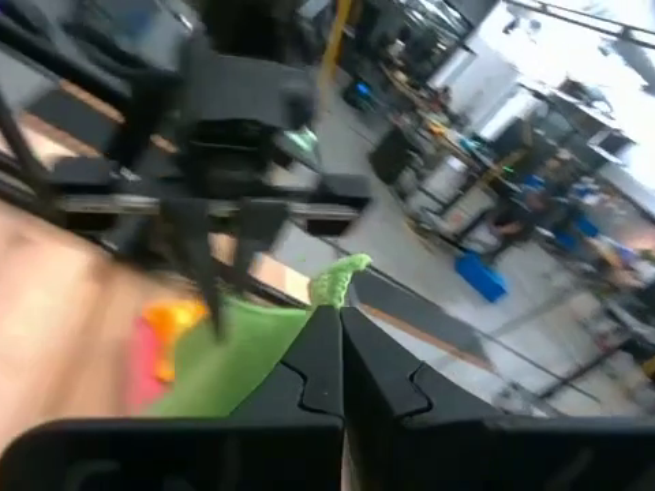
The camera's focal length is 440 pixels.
The distance between the camera and the spot at (201, 284) comes out to 0.8 ft.
The spot at (246, 281) lies at roughly 0.8 ft from the camera.
The depth of the spot at (62, 67) is 2.6 ft.
The straight-line distance between the spot at (449, 30) and the spot at (464, 186) is 6.1 ft.
A straight line from the spot at (246, 281) to the spot at (62, 67) would be 2.6 ft long.
Straight-line distance, the spot at (201, 284) to the spot at (534, 21): 18.4 ft.
